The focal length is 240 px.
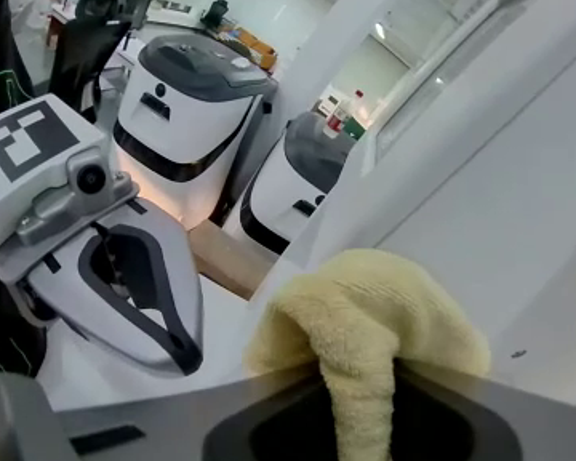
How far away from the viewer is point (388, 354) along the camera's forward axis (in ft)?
0.233

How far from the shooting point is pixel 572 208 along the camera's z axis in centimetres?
6.4

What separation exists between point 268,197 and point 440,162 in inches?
37.17

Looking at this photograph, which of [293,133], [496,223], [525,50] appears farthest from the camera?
[293,133]

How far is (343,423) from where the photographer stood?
0.070 metres

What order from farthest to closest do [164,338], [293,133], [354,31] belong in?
1. [354,31]
2. [293,133]
3. [164,338]

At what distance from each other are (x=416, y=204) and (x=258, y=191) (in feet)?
3.224

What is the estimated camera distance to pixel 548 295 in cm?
9.2

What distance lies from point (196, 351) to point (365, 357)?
8.3 centimetres

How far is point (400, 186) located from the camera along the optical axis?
0.095 metres

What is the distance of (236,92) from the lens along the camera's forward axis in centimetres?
95.1

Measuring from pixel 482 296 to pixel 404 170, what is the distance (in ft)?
0.311

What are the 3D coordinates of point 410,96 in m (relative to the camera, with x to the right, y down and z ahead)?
(0.136, -0.166, 0.245)

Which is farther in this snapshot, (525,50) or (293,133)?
(293,133)

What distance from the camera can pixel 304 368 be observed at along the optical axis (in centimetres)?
9.0

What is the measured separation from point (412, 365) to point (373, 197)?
7.8 centimetres

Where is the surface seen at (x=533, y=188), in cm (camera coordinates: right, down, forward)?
(10.4, -2.1, 6.9)

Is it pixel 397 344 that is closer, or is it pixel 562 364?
pixel 397 344

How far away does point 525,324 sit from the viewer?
0.110 meters

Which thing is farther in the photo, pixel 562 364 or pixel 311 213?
pixel 311 213

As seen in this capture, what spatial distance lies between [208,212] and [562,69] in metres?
1.454

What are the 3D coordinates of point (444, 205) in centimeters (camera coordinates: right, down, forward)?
(6.7, -1.2, 9.0)

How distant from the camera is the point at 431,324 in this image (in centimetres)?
7.6
